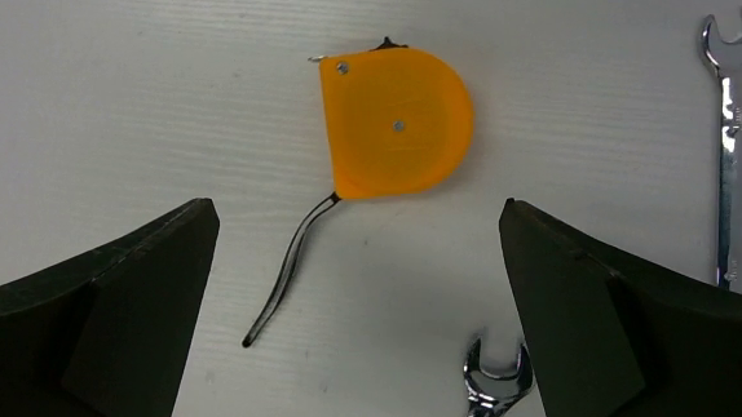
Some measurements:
How far ahead of the fingertips, along the gripper's axis, is the wrenches at (x=728, y=155)?
1.5 in

What's the horizontal offset of the wrenches at (x=728, y=155) from the tool tip in this view?
5.5 in to the right

